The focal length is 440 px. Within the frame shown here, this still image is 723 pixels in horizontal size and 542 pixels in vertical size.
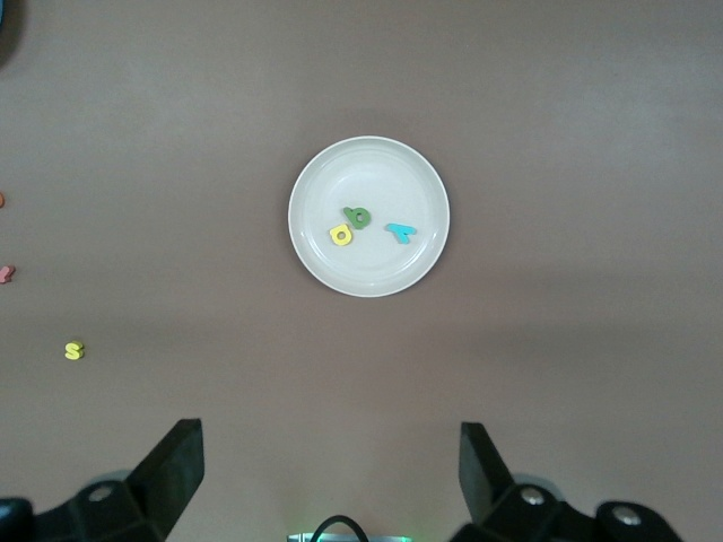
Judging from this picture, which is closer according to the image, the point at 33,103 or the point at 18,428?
the point at 33,103

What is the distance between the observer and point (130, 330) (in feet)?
1.986

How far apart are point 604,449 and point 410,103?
0.561 m

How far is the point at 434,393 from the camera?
2.027ft

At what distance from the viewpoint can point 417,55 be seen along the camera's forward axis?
51.7cm

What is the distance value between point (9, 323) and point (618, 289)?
32.91 inches

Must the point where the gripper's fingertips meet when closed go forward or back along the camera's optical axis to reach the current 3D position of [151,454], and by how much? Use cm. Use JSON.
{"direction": "back", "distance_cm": 3.9}

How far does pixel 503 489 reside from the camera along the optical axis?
11.2cm

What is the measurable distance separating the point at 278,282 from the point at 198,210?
0.456 feet

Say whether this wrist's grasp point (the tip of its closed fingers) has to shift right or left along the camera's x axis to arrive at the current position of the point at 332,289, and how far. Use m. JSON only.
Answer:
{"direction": "left", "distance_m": 0.032}

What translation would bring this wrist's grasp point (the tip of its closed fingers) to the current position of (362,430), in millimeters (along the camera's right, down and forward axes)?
(7, 170, 470)

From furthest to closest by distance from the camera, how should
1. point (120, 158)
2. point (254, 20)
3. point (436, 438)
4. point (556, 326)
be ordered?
1. point (436, 438)
2. point (556, 326)
3. point (120, 158)
4. point (254, 20)

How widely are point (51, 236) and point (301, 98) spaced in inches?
14.93

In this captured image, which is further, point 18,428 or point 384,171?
point 18,428

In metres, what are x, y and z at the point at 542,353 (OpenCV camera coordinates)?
(0.246, 0.112, 0.601)

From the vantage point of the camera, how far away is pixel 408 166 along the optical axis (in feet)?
1.756

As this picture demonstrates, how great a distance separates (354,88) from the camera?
527 millimetres

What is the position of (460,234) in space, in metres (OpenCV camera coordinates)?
(0.124, -0.050, 0.565)

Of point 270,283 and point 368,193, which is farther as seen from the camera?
point 270,283

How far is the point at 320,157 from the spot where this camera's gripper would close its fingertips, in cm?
41.3

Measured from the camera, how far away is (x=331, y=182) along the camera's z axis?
1.790 ft

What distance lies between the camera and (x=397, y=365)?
1.998ft

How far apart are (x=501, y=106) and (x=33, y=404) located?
769 mm

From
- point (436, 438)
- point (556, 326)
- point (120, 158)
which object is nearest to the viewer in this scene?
point (120, 158)

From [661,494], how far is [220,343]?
0.686 meters

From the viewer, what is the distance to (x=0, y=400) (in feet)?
2.077

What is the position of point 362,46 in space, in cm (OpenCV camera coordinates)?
(-0.3, -26.8, 51.6)
